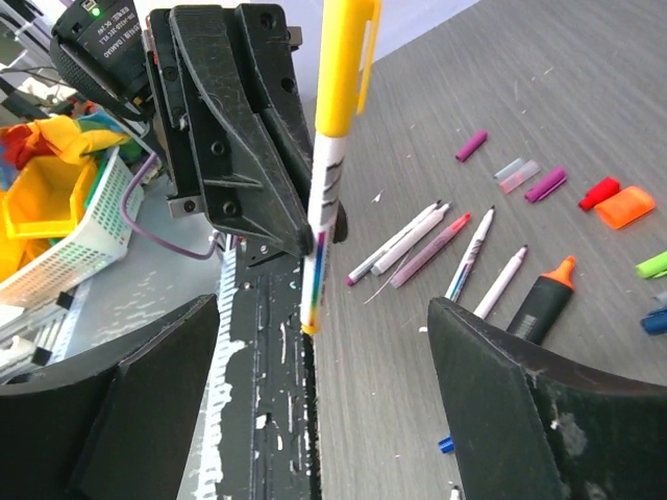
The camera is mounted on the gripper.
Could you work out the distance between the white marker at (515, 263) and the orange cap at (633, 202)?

about 10 cm

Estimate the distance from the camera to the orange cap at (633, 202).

about 32 cm

